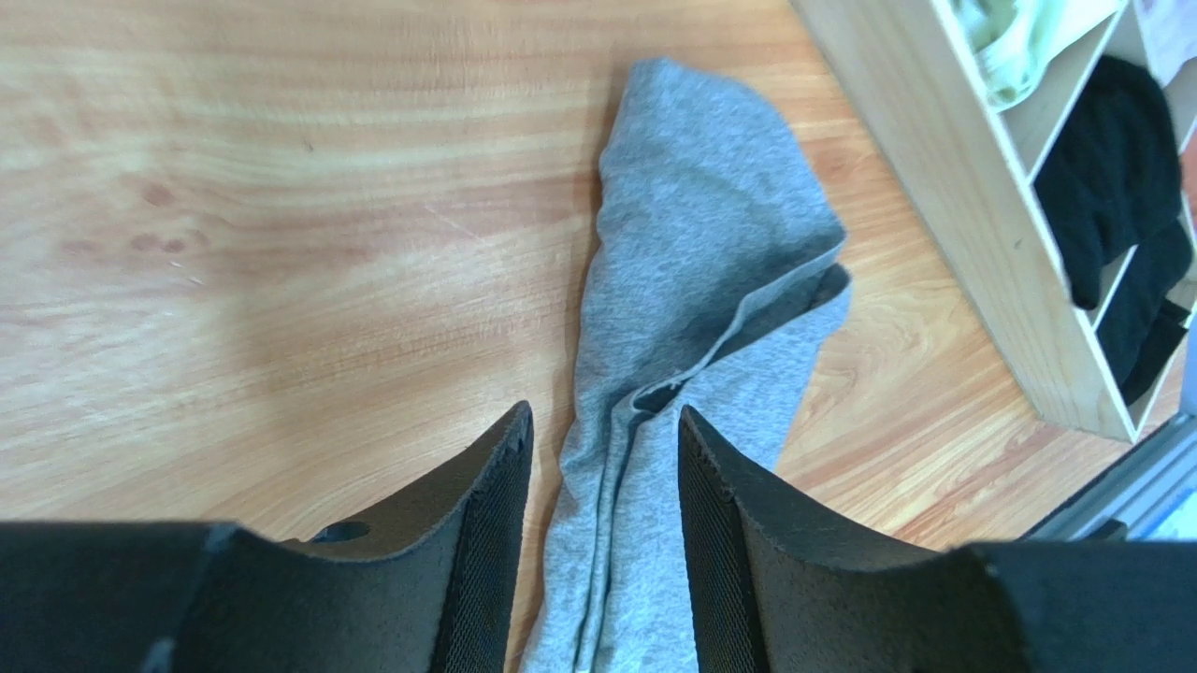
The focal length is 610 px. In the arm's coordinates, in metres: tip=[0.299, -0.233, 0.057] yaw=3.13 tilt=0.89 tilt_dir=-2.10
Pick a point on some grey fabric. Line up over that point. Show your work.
Grey fabric: at (716, 281)
Spot straight below the gripper: (523, 384)
Gap right in the image: about 0.064 m
Gap up in the image: about 0.032 m
Image right, in the arm's axes = (cos(yaw), sin(yaw)) = (cos(3.13), sin(3.13)) = (-1.000, 0.012)
Image up, in the arm's axes = (-sin(yaw), cos(yaw)) = (-0.012, -1.000)
Move = gap right * image right + gap up * image up = 0.064 * (-1.000, 0.012) + 0.032 * (-0.012, -1.000) = (-0.064, -0.031) m
Goal = tip + move = (0.299, -0.233) + (-0.064, -0.031) = (0.235, -0.264) m
Length of the move = sqrt((-0.064)^2 + (-0.031)^2) = 0.071 m
Lined up already (within 0.02 m)? 0.071 >= 0.02, so no
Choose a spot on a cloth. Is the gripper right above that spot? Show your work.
Cloth: at (1107, 183)
Spot straight below the gripper: (523, 384)
Gap right in the image: about 0.263 m
Gap up in the image: about 0.076 m
Image right, in the arm's axes = (cos(yaw), sin(yaw)) = (cos(3.13), sin(3.13)) = (-1.000, 0.012)
Image up, in the arm's axes = (-sin(yaw), cos(yaw)) = (-0.012, -1.000)
Move = gap right * image right + gap up * image up = 0.263 * (-1.000, 0.012) + 0.076 * (-0.012, -1.000) = (-0.264, -0.073) m
Goal = tip + move = (0.299, -0.233) + (-0.264, -0.073) = (0.035, -0.306) m
Length of the move = sqrt((-0.264)^2 + (-0.073)^2) = 0.274 m
Lined up (within 0.02 m)? 0.274 >= 0.02, so no
